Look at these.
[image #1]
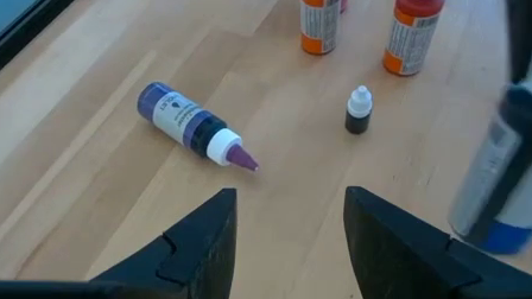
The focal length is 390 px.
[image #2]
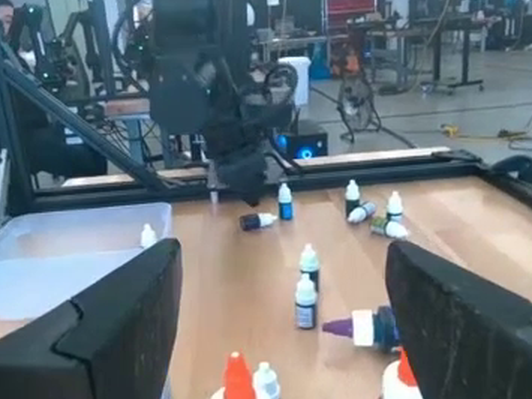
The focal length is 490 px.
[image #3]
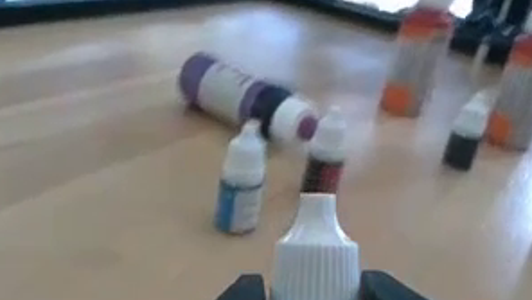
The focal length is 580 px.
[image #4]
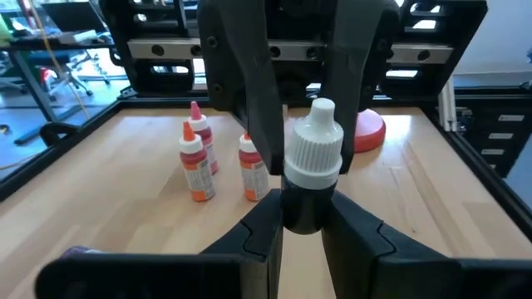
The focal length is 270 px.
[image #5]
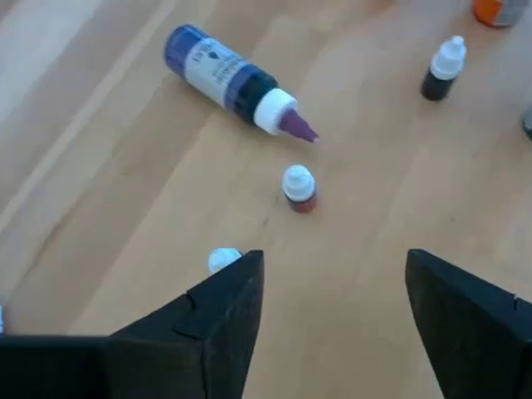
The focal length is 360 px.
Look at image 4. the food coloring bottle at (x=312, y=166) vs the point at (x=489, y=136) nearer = food coloring bottle at (x=312, y=166)
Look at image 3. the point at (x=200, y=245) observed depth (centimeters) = 24.3
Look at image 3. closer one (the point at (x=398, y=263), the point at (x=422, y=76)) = point at (x=398, y=263)
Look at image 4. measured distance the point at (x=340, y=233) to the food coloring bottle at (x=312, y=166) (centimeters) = 2.1
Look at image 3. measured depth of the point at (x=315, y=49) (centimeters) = 62.0
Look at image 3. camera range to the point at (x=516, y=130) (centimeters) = 42.4
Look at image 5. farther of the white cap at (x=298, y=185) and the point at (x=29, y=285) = point at (x=29, y=285)
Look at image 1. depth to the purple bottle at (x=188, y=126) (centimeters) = 30.3
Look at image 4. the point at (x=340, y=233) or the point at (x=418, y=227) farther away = point at (x=418, y=227)
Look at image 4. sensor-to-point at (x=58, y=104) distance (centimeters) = 304.5
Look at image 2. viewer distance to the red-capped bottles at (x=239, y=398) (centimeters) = 20.7
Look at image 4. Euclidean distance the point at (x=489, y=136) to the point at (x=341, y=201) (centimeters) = 70.0
